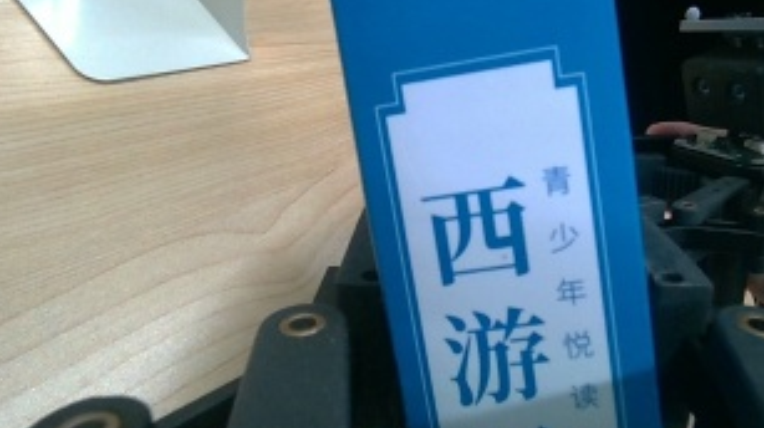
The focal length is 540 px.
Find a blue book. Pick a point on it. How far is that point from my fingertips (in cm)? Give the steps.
Where the fingertips would meet: pixel (487, 242), depth: about 11.4 cm
Blue book: pixel (474, 11), depth: about 5.6 cm
Forward = object depth - fingertip depth = 5.6 - 11.4 = -5.8 cm
Right of the fingertips: about -0.6 cm
Down from the fingertips: about -2.8 cm
Total distance = sqrt(forward^2 + right^2 + down^2) = sqrt((-5.8)^2 + (-0.6)^2 + (-2.8)^2) = 6.5 cm
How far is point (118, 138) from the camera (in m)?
0.22
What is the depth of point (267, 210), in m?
0.24
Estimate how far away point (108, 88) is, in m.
0.23
